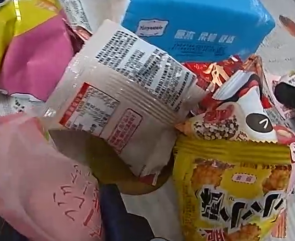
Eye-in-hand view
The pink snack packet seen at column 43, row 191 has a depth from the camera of 3.3 in.
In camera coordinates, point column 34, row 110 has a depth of 5.8 in.
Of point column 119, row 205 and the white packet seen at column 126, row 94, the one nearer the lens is point column 119, row 205.
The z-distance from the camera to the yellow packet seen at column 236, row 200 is 4.4 in.
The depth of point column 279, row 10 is 16.9 in.
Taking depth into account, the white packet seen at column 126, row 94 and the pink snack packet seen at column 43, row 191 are 2.5 in apart.
